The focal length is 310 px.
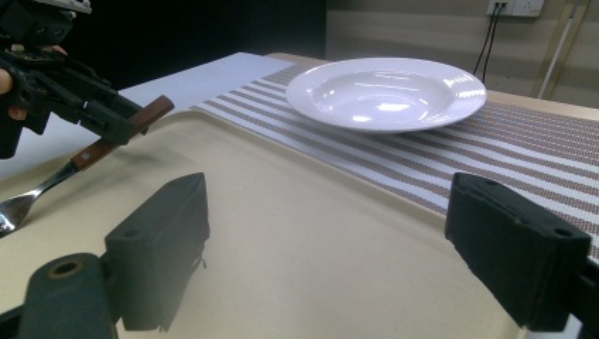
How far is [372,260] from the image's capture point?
188mm

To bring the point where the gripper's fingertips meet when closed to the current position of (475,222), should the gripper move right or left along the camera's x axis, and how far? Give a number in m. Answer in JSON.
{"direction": "right", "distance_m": 0.039}

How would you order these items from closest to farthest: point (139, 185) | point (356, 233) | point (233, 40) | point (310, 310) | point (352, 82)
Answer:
point (310, 310) < point (356, 233) < point (139, 185) < point (352, 82) < point (233, 40)

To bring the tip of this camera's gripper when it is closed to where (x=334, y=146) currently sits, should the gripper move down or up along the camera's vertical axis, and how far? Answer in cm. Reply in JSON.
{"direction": "up", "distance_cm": 3.2}

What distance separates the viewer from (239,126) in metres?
0.365

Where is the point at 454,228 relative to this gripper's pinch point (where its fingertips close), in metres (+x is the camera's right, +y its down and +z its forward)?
(0.039, 0.010, -0.019)

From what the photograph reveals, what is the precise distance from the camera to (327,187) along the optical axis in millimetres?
250

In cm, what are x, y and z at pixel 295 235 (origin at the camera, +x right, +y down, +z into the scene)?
(-0.2, 4.5, 21.1)

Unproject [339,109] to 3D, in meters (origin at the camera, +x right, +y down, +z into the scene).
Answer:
(0.049, -0.072, 0.362)

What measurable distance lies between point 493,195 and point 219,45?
1.023m

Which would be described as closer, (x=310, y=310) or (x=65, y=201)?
(x=310, y=310)

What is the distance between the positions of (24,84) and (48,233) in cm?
11.4

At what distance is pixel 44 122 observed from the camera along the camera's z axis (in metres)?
0.255

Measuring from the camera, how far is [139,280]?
2.41 inches

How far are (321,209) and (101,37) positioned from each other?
2.547 ft

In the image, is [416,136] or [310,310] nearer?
[310,310]

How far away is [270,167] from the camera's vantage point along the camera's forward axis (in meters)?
0.280

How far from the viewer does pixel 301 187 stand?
0.831ft

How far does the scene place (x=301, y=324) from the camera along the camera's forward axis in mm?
160

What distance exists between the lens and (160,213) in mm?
69

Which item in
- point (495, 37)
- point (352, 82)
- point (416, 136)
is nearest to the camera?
point (416, 136)

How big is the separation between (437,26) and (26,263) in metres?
1.543

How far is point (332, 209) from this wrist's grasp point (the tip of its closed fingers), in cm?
11.9

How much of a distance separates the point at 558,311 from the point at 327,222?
0.512 ft

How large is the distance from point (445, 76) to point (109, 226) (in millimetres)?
371

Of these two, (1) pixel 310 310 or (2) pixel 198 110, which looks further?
(2) pixel 198 110

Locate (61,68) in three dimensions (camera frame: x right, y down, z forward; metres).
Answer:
(-0.218, -0.093, 0.279)
